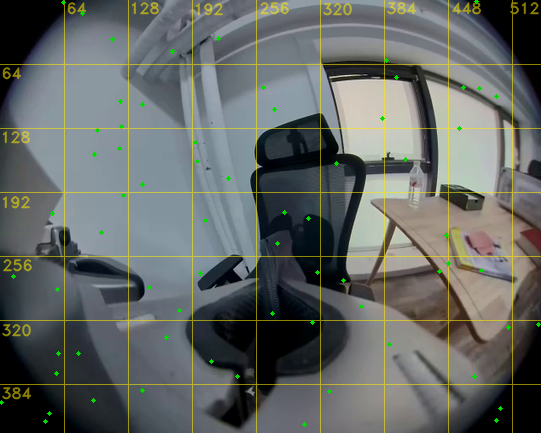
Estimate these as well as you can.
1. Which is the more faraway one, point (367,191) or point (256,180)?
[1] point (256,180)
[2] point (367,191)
2
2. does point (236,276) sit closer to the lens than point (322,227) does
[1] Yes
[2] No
2
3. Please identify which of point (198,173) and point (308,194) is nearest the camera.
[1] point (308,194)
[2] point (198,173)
1
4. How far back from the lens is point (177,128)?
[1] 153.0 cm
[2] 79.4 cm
2
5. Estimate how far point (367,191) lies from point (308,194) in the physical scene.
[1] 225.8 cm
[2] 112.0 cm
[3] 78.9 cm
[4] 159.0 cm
3
